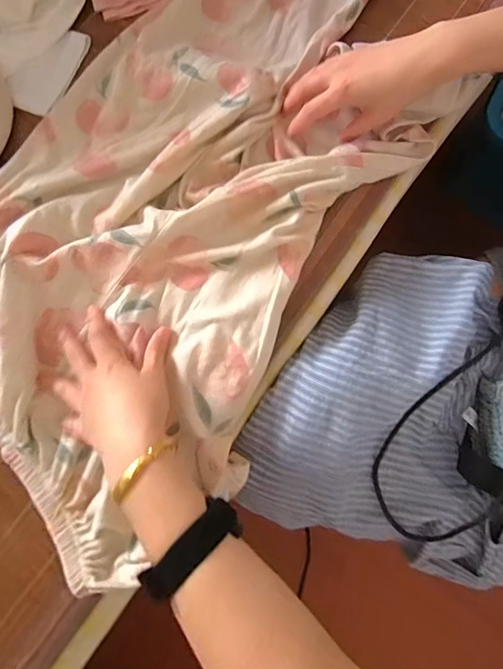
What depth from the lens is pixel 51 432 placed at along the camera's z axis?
0.46 m

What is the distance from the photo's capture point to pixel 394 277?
45.5 centimetres

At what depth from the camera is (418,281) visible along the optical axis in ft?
1.46

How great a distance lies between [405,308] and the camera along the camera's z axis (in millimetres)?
440

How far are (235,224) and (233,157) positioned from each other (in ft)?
0.24

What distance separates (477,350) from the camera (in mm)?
449

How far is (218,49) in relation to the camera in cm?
41.5

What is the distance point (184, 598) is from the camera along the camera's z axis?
31.9 cm

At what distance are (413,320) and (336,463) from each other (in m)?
0.16

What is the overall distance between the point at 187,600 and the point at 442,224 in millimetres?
892

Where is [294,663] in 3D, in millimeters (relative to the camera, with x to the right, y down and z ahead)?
(30, 183, 303)

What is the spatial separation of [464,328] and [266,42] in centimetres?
38.3

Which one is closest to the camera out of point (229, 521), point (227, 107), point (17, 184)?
point (229, 521)

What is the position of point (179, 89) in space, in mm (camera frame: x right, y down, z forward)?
(-77, -271, 407)

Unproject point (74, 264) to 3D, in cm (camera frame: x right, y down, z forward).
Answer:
(-17.8, -8.3, 44.0)

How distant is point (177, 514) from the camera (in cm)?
34.1

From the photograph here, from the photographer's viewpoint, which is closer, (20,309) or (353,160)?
(353,160)

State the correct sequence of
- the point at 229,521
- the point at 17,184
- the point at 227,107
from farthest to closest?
1. the point at 17,184
2. the point at 227,107
3. the point at 229,521

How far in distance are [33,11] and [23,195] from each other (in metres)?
0.22

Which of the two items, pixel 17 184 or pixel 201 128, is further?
pixel 17 184

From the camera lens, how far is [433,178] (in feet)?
2.87

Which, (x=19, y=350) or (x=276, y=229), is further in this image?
(x=19, y=350)

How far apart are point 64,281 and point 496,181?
2.888 feet
